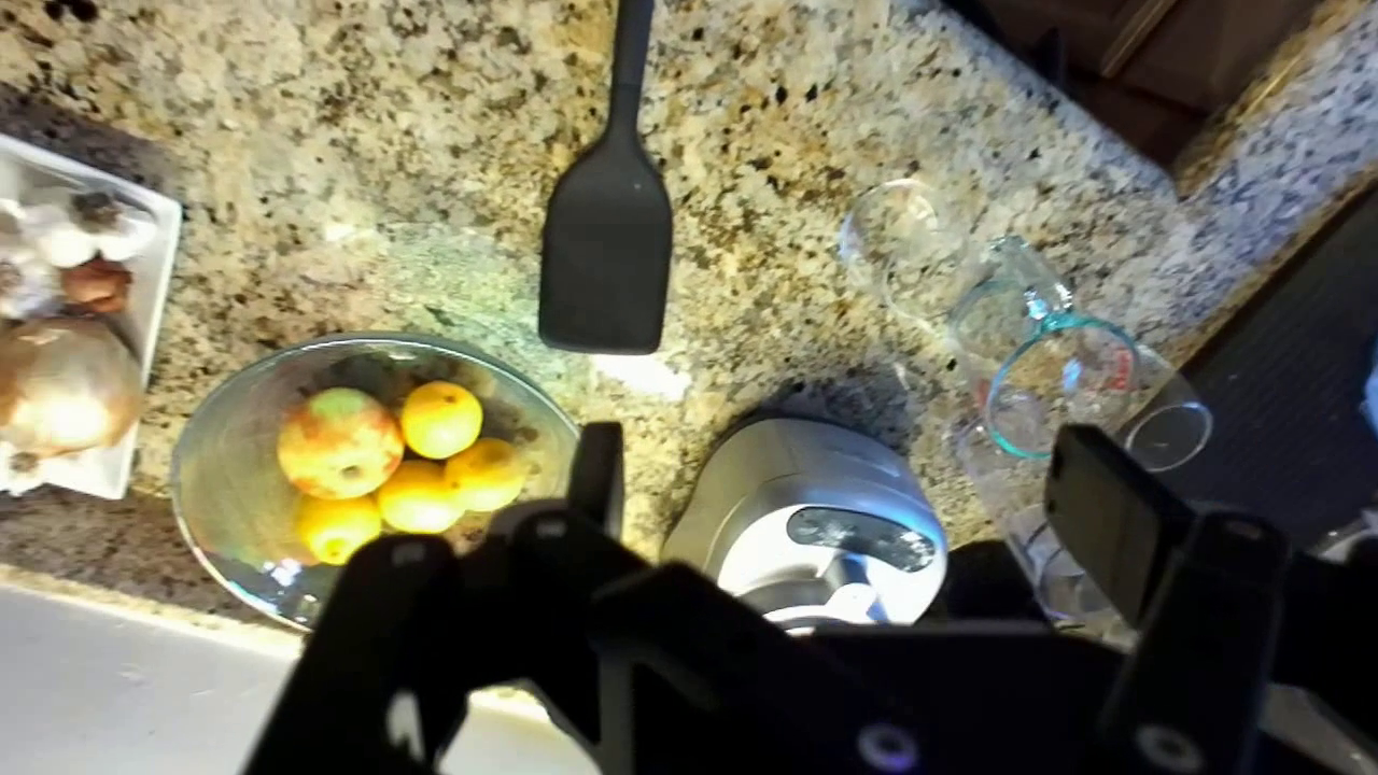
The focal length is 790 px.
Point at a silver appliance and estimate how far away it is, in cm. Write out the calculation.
Position in the image: (797, 462)
Opposite edges: (702, 467), (940, 588)
Size in the image = √((940 − 702)² + (588 − 467)²) = 267 px
Physical size ≈ 21.7 cm
Distance from the camera = focal length × physical size / size in the image = 790 × 21.7 / 267 = 64.2 cm
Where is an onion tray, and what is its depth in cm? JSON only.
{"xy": [156, 257], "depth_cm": 51.3}
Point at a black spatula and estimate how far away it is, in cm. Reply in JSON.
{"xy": [606, 249], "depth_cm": 57.9}
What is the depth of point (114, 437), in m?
0.538
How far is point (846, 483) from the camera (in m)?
0.609
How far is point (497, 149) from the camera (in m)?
0.540
